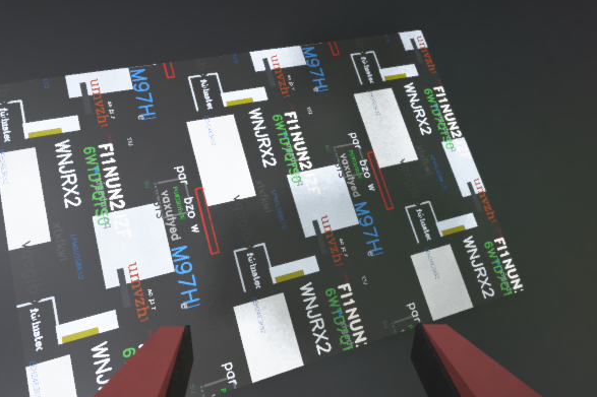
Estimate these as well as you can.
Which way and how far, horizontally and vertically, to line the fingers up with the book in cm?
2.5 cm to the left, 0.1 cm up
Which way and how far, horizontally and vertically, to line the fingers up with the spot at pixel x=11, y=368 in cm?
12.2 cm to the left, 5.1 cm down
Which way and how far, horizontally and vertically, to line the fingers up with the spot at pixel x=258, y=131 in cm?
1.5 cm to the left, 3.6 cm up
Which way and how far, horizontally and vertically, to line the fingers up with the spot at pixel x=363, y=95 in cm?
4.6 cm to the right, 5.1 cm up
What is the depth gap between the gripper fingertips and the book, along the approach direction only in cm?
9.0 cm
